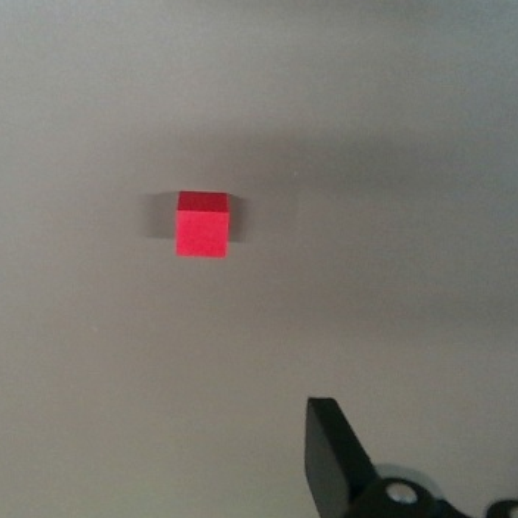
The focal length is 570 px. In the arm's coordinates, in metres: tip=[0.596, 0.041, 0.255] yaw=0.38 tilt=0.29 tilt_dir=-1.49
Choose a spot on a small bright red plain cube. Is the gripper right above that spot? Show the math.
Small bright red plain cube: at (202, 212)
Spot straight below the gripper: (190, 177)
Error right in the image ≈ 0.009 m
Error up in the image ≈ -0.015 m
Image right, in the arm's axes = (cos(yaw), sin(yaw)) = (cos(0.38), sin(0.38)) = (0.929, 0.371)
Image up, in the arm's axes = (-sin(yaw), cos(yaw)) = (-0.371, 0.929)
Move = error right · image right + error up · image up = 0.009 · (0.929, 0.371) + (-0.015) · (-0.371, 0.929) = (0.014, -0.011) m
Target = tip + move = (0.596, 0.041) + (0.014, -0.011) = (0.610, 0.030) m
Distance to move = √(0.014² + (-0.011)²) = 0.018 m
Lined up (within 0.02 m)? 0.018 < 0.02, so yes
